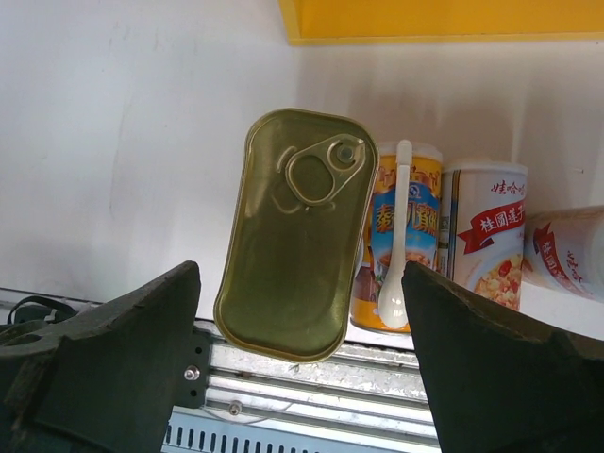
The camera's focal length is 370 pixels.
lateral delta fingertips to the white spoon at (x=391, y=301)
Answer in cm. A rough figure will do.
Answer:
Something like 6 centimeters right.
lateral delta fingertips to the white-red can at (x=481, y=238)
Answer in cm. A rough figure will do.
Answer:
Something like 13 centimeters right.
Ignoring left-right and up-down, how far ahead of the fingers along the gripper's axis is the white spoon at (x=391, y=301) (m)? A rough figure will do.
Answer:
0.04 meters along the approach axis.
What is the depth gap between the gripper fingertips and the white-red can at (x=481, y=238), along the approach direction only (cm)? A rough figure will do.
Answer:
8 centimeters from the fingertips.
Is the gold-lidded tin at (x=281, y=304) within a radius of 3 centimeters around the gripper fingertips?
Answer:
Yes
